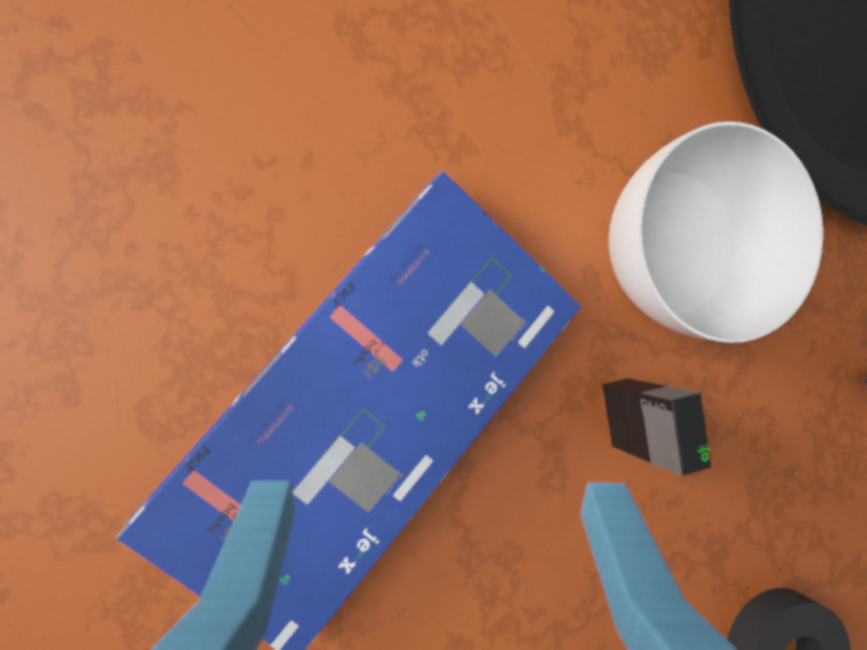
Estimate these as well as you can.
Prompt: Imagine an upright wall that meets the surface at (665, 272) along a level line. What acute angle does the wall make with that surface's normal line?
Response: 0°

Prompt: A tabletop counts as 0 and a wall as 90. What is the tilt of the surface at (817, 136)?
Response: 3°

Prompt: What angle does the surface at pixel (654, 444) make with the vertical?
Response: 0°

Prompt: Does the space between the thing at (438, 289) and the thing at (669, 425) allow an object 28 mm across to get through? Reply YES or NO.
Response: YES

